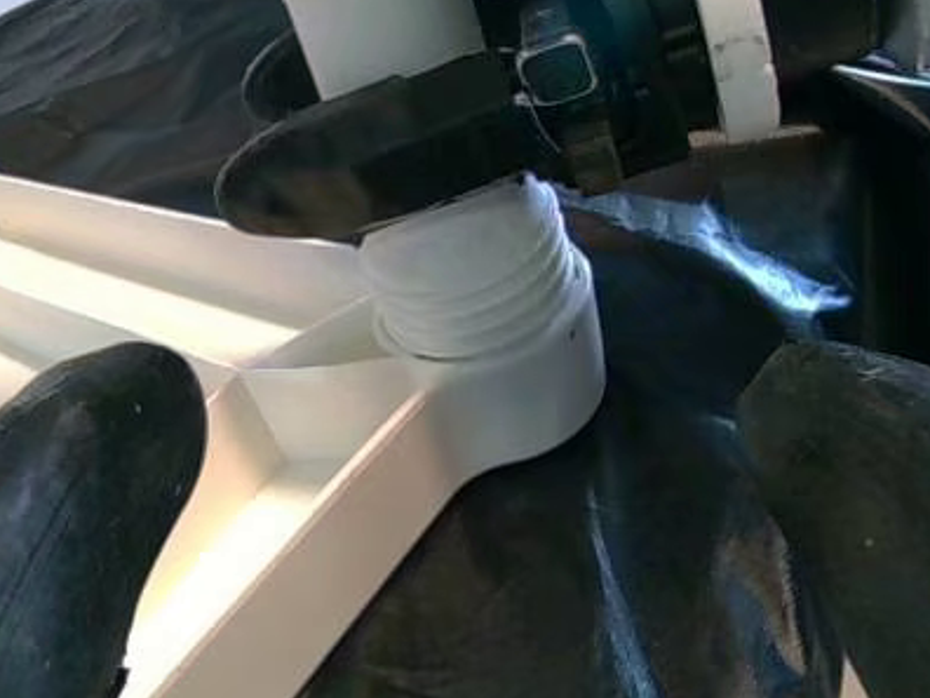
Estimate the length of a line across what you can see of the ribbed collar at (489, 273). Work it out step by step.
Actual span ~ 4.9 cm
Endpoints: (373, 319), (570, 243)
Span in pixels = sqrt((570 - 373)**2 + (319 - 243)**2) = 211 px
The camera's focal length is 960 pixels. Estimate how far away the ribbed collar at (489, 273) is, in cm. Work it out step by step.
Distance from the camera = focal length * actual span / span in pixels = 960 * 4.9 / 211 = 22.3 cm
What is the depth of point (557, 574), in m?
0.193
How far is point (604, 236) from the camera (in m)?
0.279
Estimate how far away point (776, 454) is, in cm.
9.5
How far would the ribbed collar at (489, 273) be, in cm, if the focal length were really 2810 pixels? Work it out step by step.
Distance from the camera = focal length * actual span / span in pixels = 2810 * 4.9 / 211 = 65.3 cm
